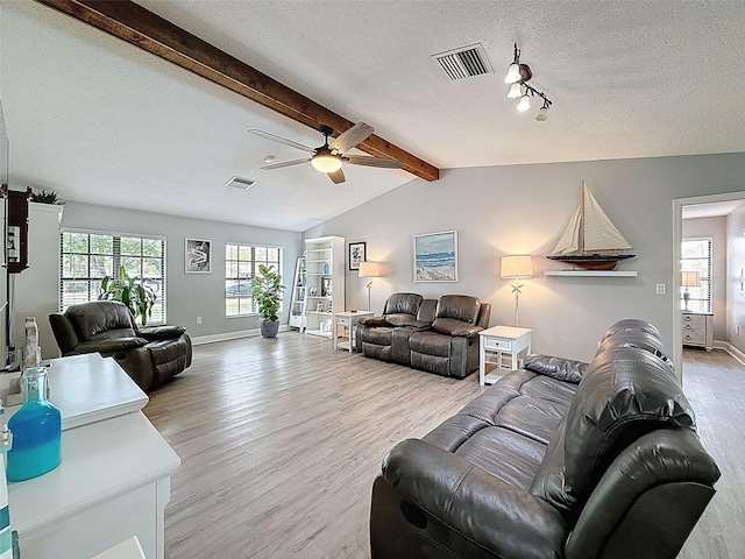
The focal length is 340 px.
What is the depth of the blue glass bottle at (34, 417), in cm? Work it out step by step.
Edge pixels: (33, 367), (33, 478)
Actual size ≈ 31.3 cm
Size in pixels = 478 − 367 = 111 px
Distance from the camera = focal length × actual size / size in pixels = 340 × 31.3 / 111 = 95.9 cm
